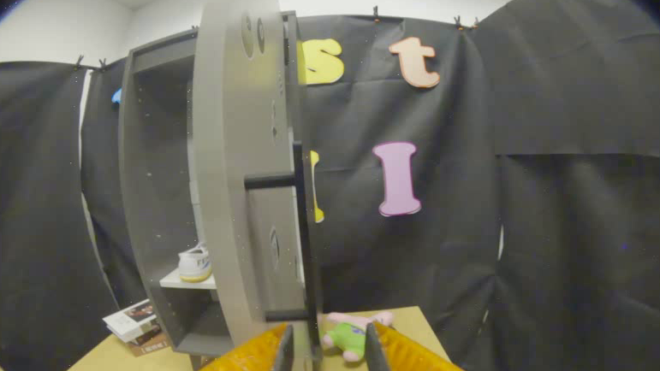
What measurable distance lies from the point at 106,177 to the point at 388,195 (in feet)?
2.971

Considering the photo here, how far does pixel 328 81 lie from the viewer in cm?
62.0

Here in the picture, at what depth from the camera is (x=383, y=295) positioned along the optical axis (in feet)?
2.039

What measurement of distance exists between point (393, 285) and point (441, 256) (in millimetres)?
148

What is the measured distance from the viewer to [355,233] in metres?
0.621

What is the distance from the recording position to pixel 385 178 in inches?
24.77

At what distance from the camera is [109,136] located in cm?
74.5

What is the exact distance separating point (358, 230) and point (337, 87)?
15.11 inches

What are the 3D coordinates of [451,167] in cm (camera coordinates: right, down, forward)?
(30.0, -6.1, 65.3)

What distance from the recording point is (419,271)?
63.2 centimetres

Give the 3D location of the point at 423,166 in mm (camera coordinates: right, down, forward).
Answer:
(218, -57, 636)

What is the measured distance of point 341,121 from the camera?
0.625 metres

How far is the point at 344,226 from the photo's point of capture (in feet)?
2.028

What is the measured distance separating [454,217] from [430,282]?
197 millimetres

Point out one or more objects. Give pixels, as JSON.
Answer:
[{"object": "inner shelf", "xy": [184, 280]}]
